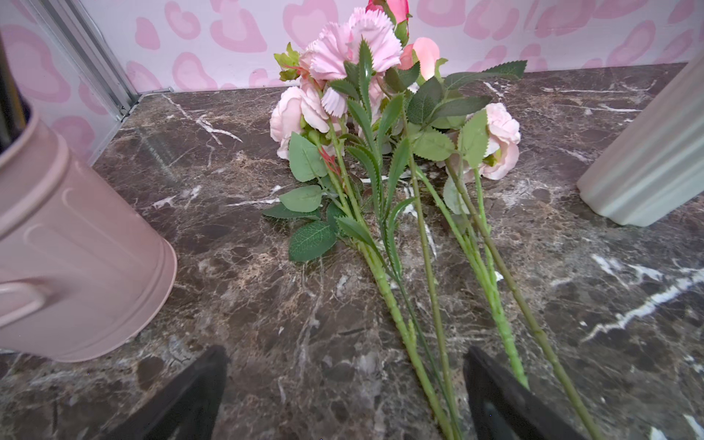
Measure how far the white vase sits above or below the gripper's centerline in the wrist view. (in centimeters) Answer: 3.1 cm up
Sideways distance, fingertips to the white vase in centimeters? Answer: 21.7 cm to the right
